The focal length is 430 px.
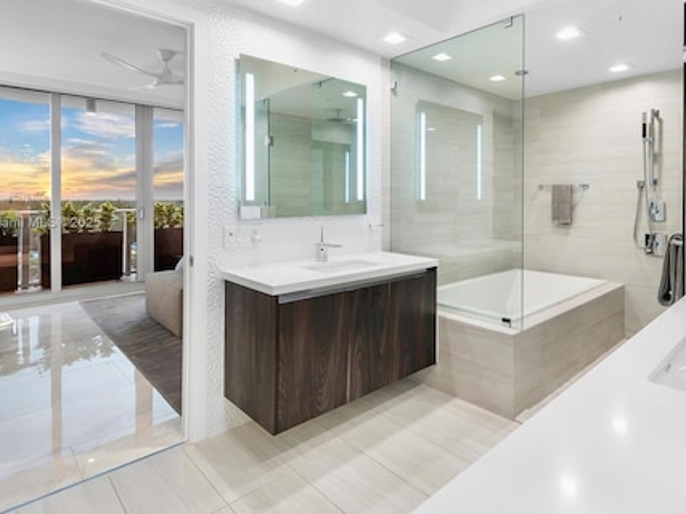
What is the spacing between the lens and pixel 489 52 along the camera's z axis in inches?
101

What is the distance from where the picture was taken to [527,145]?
13.9ft

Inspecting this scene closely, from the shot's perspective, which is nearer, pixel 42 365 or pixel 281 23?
pixel 281 23

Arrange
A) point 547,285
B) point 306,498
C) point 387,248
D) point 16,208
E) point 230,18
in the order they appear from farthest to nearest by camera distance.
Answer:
point 16,208 > point 547,285 > point 387,248 > point 230,18 > point 306,498

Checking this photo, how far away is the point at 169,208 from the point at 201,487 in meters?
4.99

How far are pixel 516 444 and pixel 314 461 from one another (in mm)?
1744

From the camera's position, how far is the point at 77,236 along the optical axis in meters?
5.89

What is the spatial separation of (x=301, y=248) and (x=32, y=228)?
4336mm

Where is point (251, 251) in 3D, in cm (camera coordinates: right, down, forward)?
(-50, -4, 259)

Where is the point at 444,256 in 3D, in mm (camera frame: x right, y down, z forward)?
(724, -12, 2916)

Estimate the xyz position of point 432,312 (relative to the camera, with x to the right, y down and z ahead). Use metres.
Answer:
(0.60, 0.35, 2.76)

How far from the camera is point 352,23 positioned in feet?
8.13

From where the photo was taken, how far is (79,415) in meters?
2.84

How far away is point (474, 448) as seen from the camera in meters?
2.20

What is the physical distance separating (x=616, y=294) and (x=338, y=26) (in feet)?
10.2

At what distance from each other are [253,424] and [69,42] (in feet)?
12.3

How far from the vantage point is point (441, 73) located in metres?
2.85

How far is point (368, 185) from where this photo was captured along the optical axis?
9.95 feet

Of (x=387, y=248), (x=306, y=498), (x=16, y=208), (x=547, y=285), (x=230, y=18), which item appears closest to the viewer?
(x=306, y=498)

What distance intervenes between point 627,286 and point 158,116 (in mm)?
6081

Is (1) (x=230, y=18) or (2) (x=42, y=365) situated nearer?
(1) (x=230, y=18)

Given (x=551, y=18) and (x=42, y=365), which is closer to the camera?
(x=551, y=18)

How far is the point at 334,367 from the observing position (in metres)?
2.28
